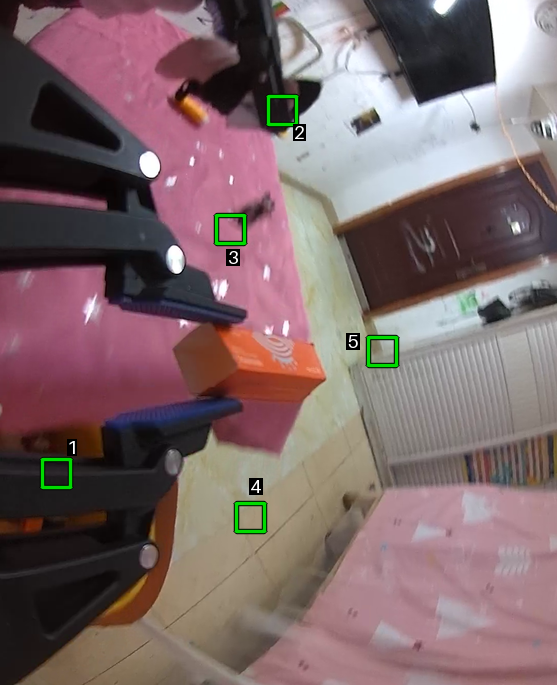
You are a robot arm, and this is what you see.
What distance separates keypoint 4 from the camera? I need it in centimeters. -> Approximately 112.2cm.
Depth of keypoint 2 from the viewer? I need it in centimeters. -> Approximately 14.2cm.
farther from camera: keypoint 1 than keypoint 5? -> No.
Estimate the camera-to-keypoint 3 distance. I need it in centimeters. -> Approximately 30.0cm.
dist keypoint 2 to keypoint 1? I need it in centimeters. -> Approximately 18.6cm.
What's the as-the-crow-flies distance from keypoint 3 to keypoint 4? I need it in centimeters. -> Approximately 115.0cm.
